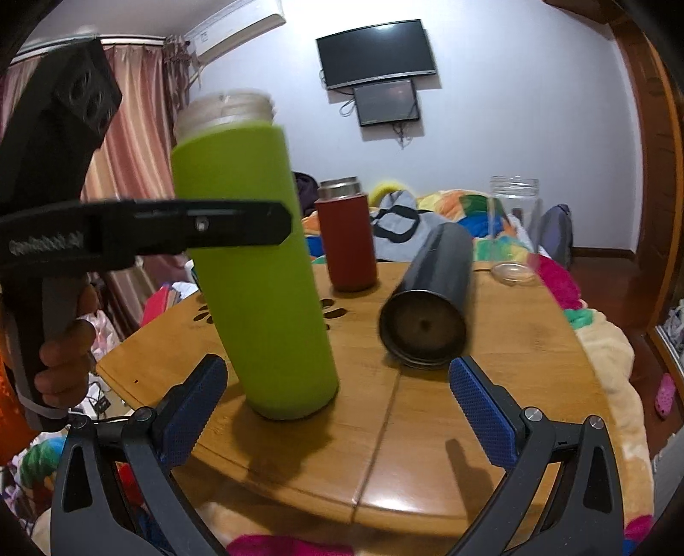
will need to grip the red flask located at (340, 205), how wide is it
0.056 m.
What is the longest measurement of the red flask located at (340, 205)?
0.127 m.
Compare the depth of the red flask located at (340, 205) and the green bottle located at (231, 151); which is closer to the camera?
The green bottle.
